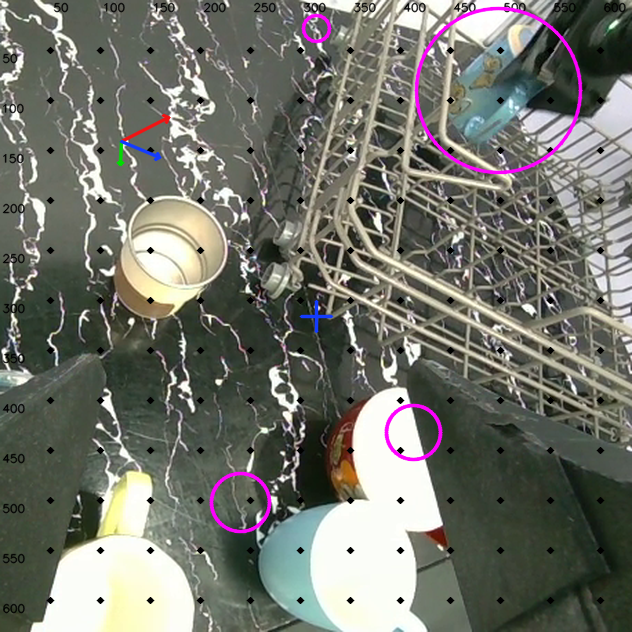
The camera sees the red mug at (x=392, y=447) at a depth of 425 millimeters.
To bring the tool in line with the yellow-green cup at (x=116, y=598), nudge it left.
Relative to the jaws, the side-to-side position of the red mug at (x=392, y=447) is 104 millimeters right.
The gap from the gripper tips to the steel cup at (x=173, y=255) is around 329 millimeters.
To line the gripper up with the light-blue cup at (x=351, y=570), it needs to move 63 millimeters right.
